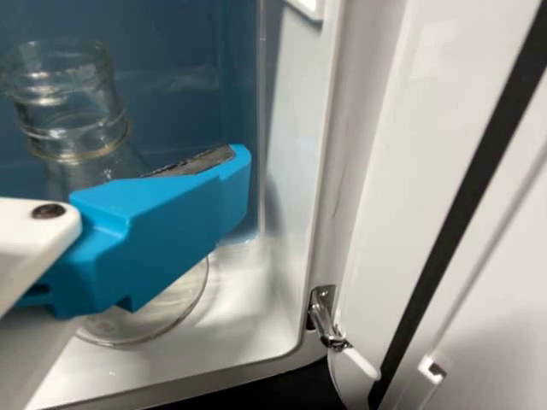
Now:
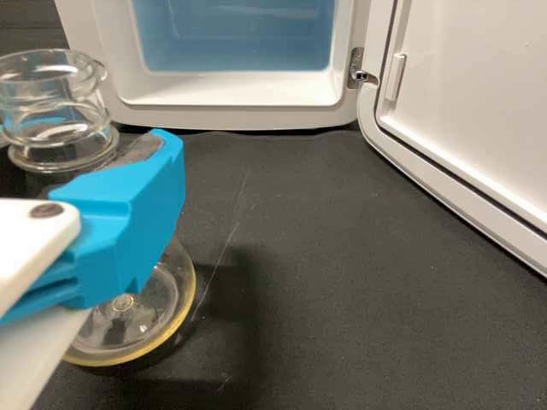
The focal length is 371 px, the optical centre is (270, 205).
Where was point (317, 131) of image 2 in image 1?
[262, 385]
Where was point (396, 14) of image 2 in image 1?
[423, 306]
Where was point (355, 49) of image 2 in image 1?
[319, 287]
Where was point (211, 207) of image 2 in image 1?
out of view
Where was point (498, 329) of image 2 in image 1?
out of view
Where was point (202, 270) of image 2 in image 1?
out of view
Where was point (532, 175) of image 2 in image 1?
out of view
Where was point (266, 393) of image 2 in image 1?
out of view
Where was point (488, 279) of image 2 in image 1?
out of view
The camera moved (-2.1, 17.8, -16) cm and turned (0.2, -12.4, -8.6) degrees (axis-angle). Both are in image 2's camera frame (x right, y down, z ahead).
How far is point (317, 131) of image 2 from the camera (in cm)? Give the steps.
Match in image 1: (262, 385)
Lens distortion: small
Corrected for the turn = (262, 385) rotated by (-0.2, 12.4, 8.6) degrees = (315, 391)
Shift in y = 391 - 131 = 260 px
Pixels from centre = 391 - 205 = 186 px
Depth = (focal length · move down - pixels from centre · move ahead) / shift = (371 · 17.8 - 186 · (-16)) / 260 = (6603.8 - (-2976)) / 260 = 9579.8 / 260 = 36.8 cm
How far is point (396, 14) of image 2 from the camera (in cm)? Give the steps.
Match in image 1: (423, 306)
Lens distortion: small
Corrected for the turn = (423, 306) rotated by (-0.2, 12.4, 8.6) degrees = (508, 351)
Shift in y = 351 - 14 = 337 px
Pixels from centre = 351 - 205 = 146 px
Depth = (focal length · move down - pixels from centre · move ahead) / shift = (371 · 17.8 - 146 · (-16)) / 337 = (6603.8 - (-2336)) / 337 = 8939.8 / 337 = 26.5 cm
